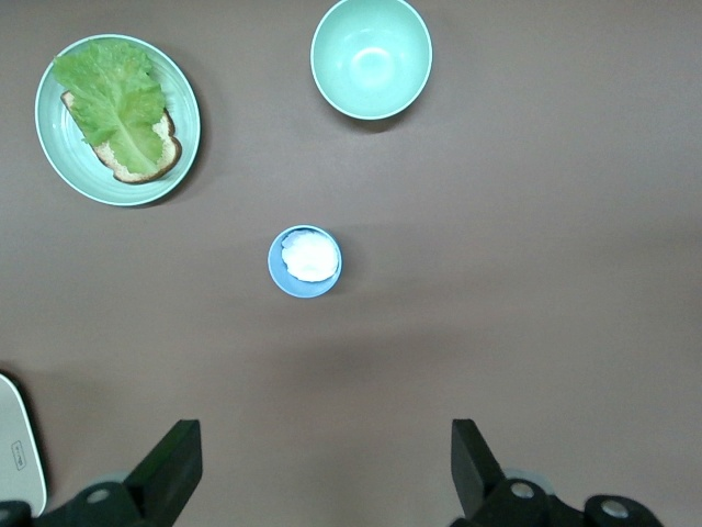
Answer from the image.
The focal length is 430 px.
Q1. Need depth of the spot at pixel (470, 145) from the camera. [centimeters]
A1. 53.6 cm or so.

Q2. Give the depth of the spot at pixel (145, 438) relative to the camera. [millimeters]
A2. I'd say 601 mm.

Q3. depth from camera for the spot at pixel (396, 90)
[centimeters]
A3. Estimated at 50.9 cm.

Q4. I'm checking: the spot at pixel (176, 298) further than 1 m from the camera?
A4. no

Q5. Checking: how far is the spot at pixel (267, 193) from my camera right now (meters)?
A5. Maybe 0.548 m.

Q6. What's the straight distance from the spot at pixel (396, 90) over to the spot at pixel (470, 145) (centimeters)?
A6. Somewhere around 11.5 cm.

